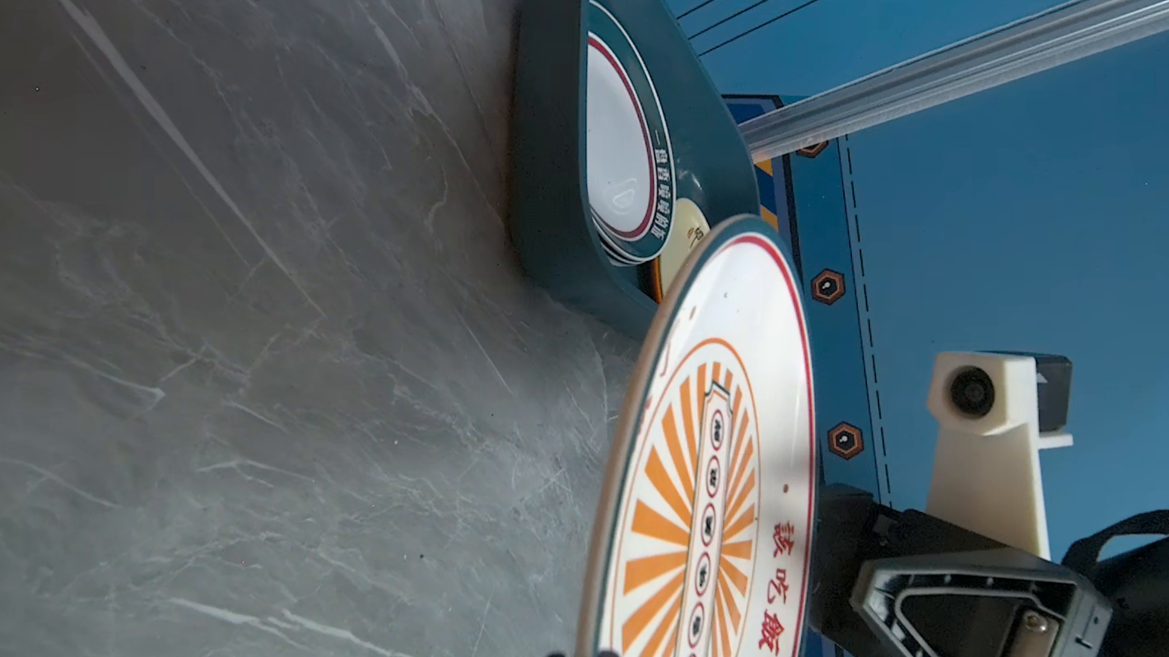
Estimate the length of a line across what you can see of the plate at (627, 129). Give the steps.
Actual size ≈ 18.0 cm
Edges: (630, 40), (630, 257)
Size in the image = 257 - 40 = 217 px
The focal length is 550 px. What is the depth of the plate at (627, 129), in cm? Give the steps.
Distance from the camera = focal length * actual size / size in the image = 550 * 18.0 / 217 = 45.6 cm
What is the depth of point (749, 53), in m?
0.651
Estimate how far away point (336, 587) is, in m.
0.240
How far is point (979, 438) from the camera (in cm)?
23.8
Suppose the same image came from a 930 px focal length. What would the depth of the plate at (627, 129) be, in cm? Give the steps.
Distance from the camera = focal length * actual size / size in the image = 930 * 18.0 / 217 = 77.1 cm
